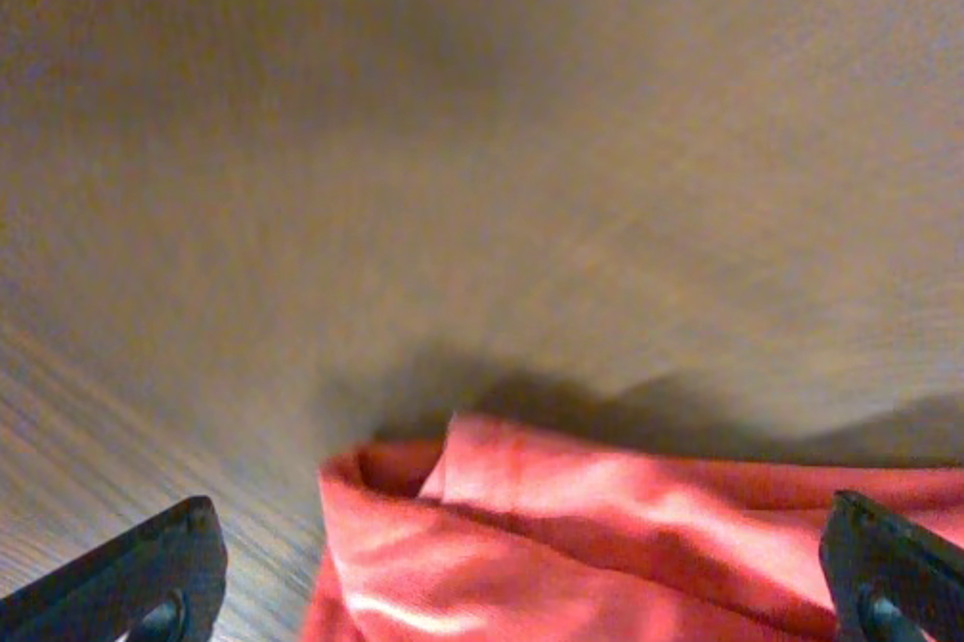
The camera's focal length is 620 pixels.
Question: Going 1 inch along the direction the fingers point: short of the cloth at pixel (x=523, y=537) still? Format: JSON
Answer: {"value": true}

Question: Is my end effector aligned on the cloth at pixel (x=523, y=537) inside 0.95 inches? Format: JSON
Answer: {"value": false}

